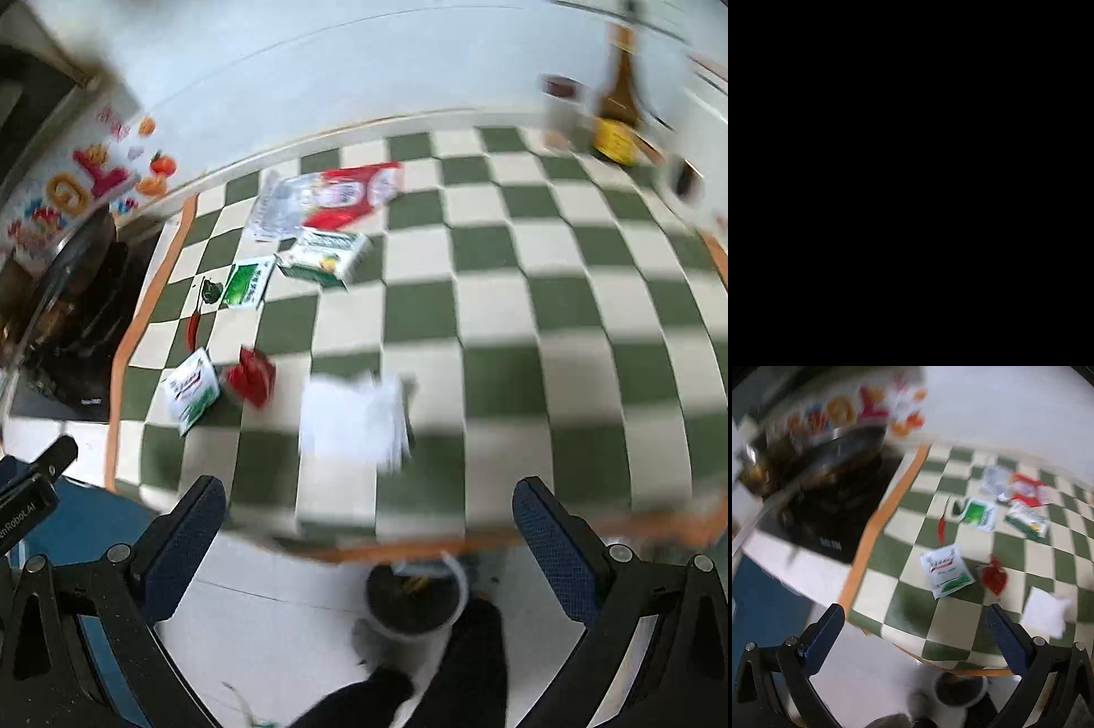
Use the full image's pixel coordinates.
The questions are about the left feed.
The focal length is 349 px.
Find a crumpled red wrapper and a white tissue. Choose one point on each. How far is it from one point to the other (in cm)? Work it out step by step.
Crumpled red wrapper: at (251, 377), depth ≈ 36.2 cm
White tissue: at (354, 420), depth ≈ 31.9 cm
Offset in the image plane ≈ 12.1 cm
Depth offset = 36.2 − 31.9 = 4.3 cm
Total distance = √(offset in the image plane² + depth offset²) = √(12.1² + 4.3²) = 12.8 cm
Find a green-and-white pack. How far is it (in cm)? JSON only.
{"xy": [326, 254], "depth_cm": 39.6}
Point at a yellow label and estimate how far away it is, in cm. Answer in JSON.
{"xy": [615, 142], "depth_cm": 31.9}
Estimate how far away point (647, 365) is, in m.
0.265
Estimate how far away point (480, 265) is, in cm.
35.4
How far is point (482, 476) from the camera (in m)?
0.276
